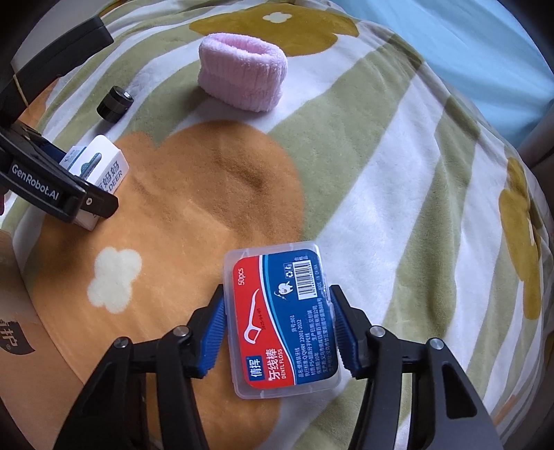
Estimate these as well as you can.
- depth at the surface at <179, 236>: 4.9 in
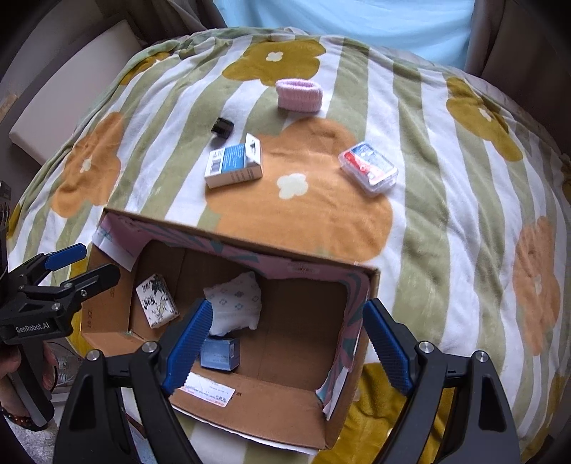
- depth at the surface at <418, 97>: 13.3 in
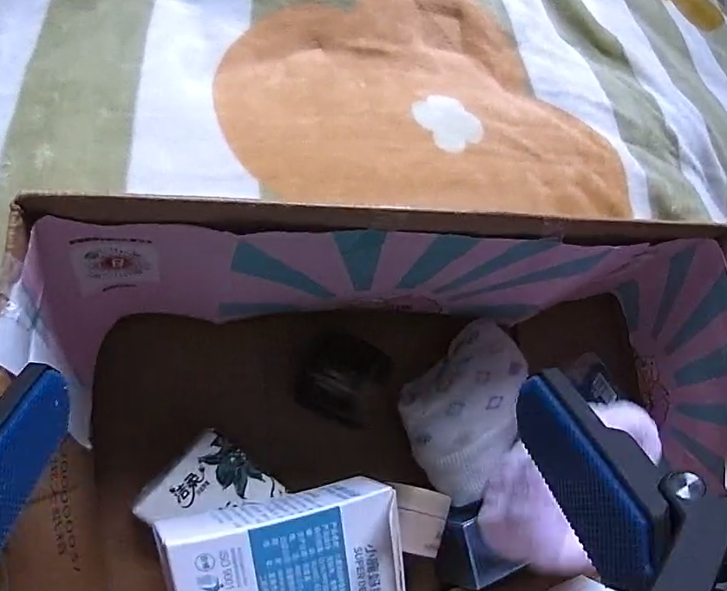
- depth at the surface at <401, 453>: 9.4 in
